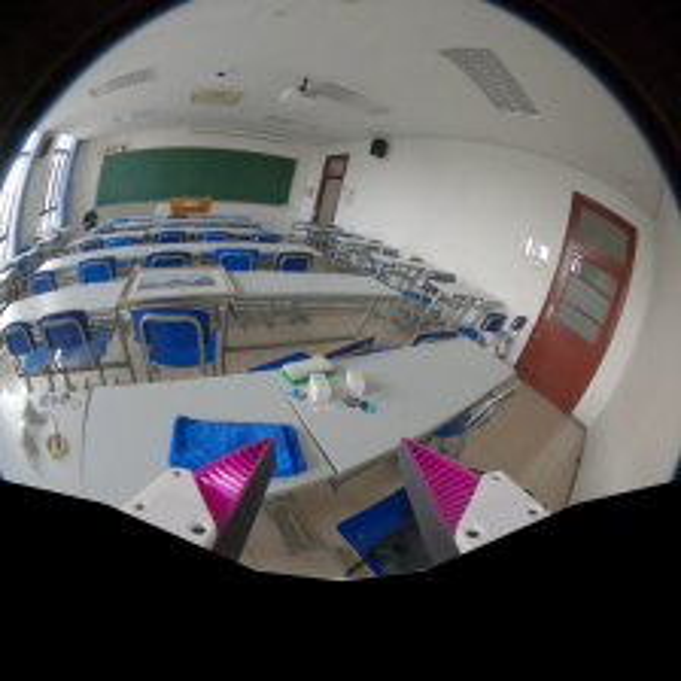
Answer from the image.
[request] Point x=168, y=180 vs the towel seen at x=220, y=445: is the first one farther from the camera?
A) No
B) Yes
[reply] B
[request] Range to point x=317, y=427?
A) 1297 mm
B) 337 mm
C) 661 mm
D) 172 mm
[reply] C
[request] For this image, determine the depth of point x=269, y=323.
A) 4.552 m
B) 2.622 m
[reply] B
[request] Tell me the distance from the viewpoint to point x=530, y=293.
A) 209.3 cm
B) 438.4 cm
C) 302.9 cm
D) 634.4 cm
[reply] C
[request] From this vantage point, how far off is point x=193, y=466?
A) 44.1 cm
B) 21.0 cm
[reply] A
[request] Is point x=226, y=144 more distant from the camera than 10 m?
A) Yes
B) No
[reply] B
